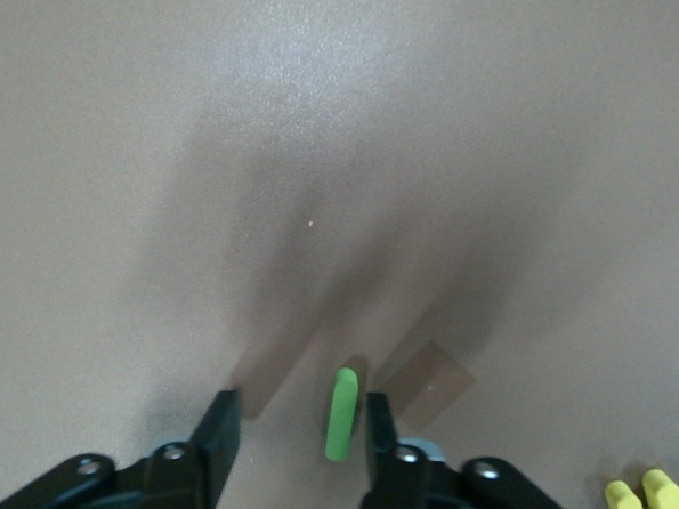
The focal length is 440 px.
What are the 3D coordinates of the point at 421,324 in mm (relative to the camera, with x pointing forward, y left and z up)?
(154, -29, -24)

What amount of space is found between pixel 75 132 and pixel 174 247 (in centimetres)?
4.8

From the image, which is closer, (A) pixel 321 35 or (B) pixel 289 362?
(A) pixel 321 35

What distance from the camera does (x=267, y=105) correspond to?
0.140m

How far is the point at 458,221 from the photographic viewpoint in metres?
0.147

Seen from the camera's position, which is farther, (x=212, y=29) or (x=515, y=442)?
(x=515, y=442)

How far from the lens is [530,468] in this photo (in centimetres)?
16.5

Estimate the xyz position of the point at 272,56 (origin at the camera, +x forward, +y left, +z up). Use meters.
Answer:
(0.137, 0.021, 0.062)

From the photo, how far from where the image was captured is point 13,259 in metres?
0.150

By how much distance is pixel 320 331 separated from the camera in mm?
155

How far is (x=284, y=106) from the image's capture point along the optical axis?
140mm

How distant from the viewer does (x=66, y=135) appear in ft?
0.465

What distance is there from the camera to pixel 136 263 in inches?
5.91

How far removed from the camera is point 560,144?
142mm

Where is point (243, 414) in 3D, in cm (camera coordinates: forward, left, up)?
(16.1, 3.5, -5.9)

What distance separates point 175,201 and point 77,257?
1.59 inches

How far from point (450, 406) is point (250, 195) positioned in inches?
4.06

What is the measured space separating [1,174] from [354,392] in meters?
0.140

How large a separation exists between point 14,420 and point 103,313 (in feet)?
0.187

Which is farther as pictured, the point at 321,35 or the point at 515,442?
the point at 515,442

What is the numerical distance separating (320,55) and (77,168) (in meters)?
0.088
